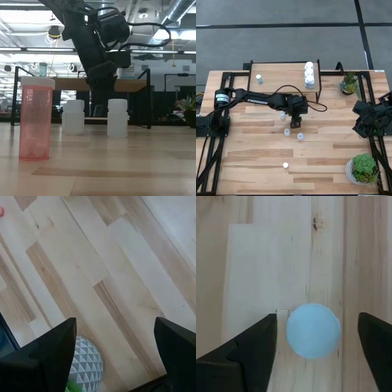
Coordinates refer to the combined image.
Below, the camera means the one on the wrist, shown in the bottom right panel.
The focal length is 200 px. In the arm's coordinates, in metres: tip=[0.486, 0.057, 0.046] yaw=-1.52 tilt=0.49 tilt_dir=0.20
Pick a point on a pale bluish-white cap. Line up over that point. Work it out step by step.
Pale bluish-white cap: pixel (312, 330)
Spot straight below the gripper: (317, 322)
Gap right in the image ≈ -0.002 m
Gap up in the image ≈ -0.004 m
Image right, in the arm's axes = (cos(yaw), sin(yaw)) = (cos(-1.52), sin(-1.52)) = (0.051, -0.999)
Image up, in the arm's axes = (-sin(yaw), cos(yaw)) = (0.999, 0.051)
Move = gap right × image right + gap up × image up = -0.002 × (0.051, -0.999) + (-0.004) × (0.999, 0.051) = (-0.004, 0.002) m
Goal = tip + move = (0.486, 0.057) + (-0.004, 0.002) = (0.482, 0.059) m
Length of the move = √((-0.004)² + 0.002²) = 0.004 m
Lined up before moving (within 0.02 m)? 0.004 < 0.02, so yes
